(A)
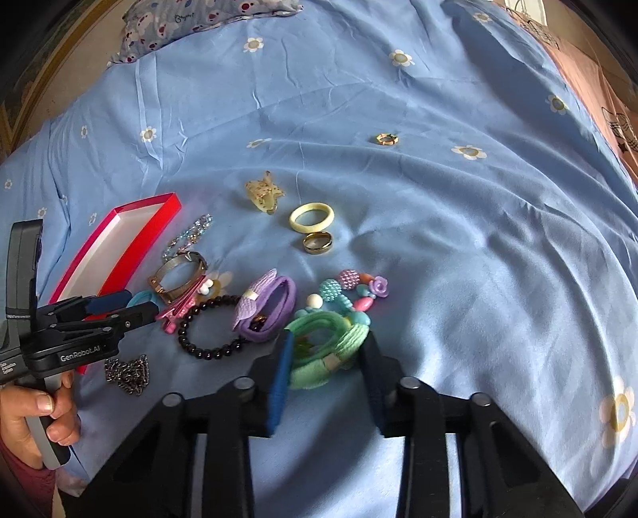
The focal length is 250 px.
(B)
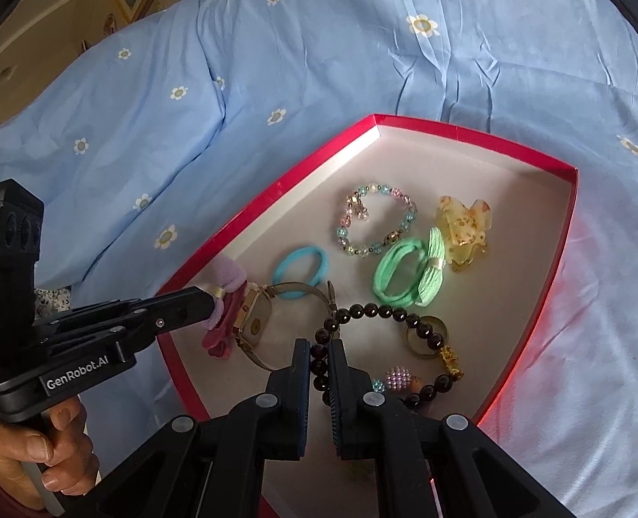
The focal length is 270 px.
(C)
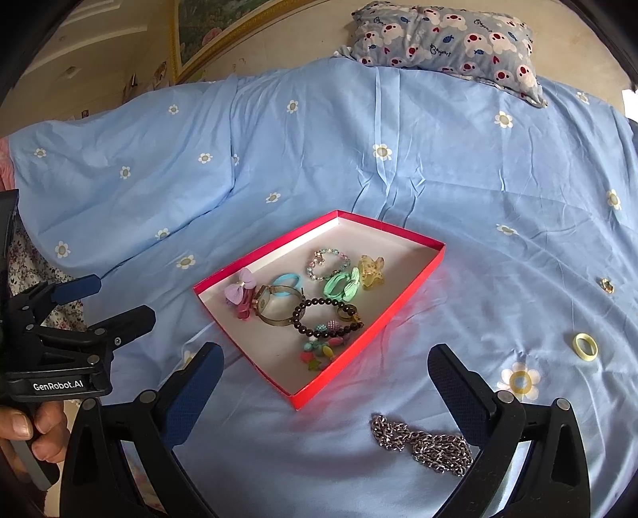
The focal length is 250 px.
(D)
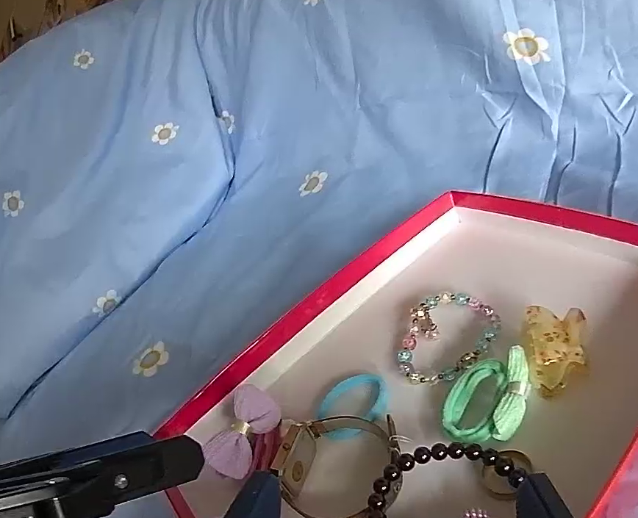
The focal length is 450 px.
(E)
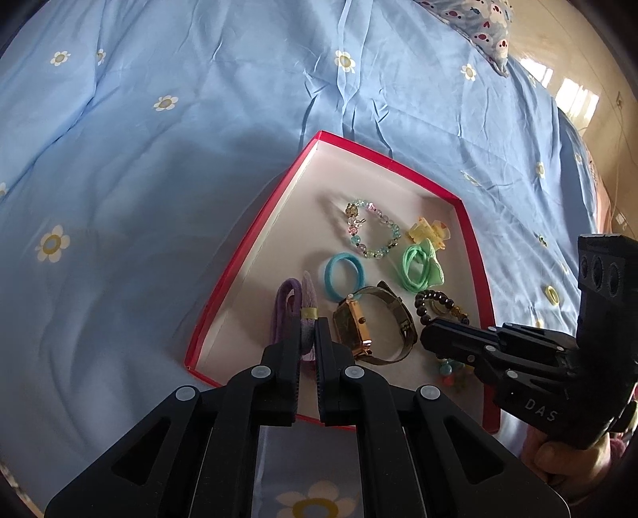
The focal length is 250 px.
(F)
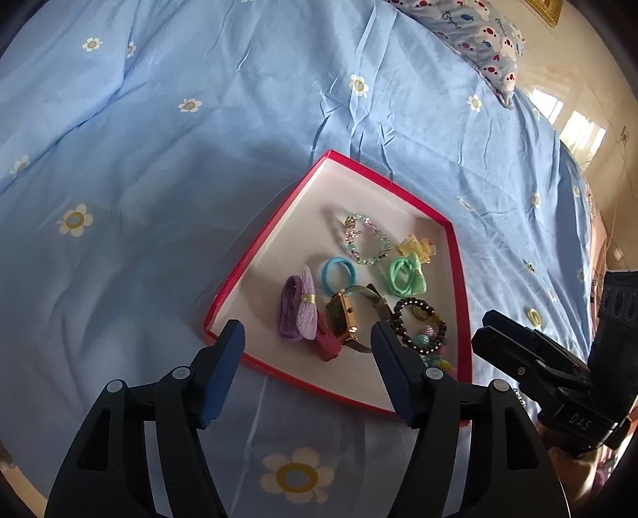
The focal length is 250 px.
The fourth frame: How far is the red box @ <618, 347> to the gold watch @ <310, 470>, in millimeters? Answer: About 167 millimetres.
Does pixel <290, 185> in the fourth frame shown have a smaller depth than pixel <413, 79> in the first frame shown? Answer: No.
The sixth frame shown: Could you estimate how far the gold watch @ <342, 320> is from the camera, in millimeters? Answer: About 169 millimetres.
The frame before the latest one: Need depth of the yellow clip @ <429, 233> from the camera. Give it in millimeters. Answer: About 211 millimetres.
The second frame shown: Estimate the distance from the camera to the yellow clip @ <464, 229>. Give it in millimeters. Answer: About 137 millimetres.
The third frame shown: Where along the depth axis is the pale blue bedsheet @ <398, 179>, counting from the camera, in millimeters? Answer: About 505 millimetres.
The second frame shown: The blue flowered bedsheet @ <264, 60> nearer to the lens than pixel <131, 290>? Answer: No.
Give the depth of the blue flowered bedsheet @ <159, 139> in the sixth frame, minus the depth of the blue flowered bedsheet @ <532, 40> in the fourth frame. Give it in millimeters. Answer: -107 millimetres.
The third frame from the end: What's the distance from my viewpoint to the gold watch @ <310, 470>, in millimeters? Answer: About 203 millimetres.
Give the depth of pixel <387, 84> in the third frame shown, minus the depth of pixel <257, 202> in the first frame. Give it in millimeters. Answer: 238 millimetres.
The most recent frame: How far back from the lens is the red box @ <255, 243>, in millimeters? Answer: About 168 millimetres.
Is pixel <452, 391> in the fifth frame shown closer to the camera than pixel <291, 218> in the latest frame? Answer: Yes.
